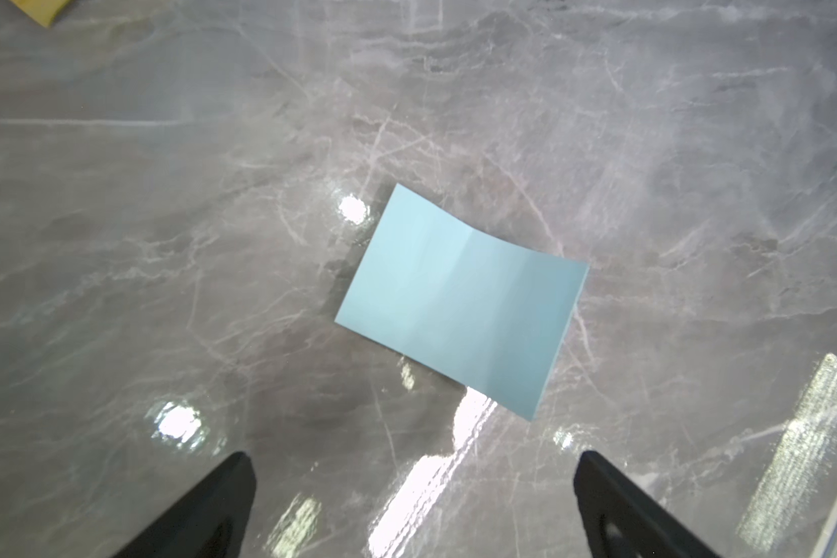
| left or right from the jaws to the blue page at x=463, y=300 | Right |
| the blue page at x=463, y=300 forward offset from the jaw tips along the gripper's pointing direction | 2 inches |
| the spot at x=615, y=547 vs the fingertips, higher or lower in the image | Lower |
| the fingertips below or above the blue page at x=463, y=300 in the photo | Below |
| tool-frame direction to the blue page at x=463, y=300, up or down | Up |
